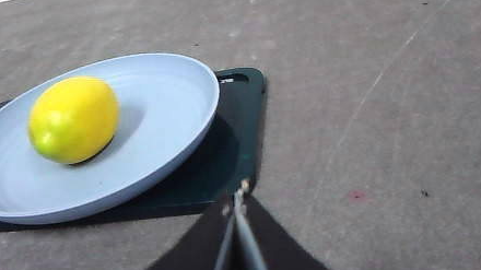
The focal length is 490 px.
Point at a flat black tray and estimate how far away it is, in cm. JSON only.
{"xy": [226, 165], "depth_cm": 32.5}
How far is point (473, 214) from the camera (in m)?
0.256
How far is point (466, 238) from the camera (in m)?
0.245
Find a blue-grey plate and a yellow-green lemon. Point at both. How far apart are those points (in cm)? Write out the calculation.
Blue-grey plate: pixel (173, 100), depth ≈ 39.6 cm
Yellow-green lemon: pixel (74, 120), depth ≈ 33.0 cm
Gap across the image ≈ 5.9 cm
Depth gap = 39.6 − 33.0 = 6.6 cm
Straight-line distance = √(gap across the image² + depth gap²) = √(5.9² + 6.6²) = 8.9 cm
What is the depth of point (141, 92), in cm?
42.1
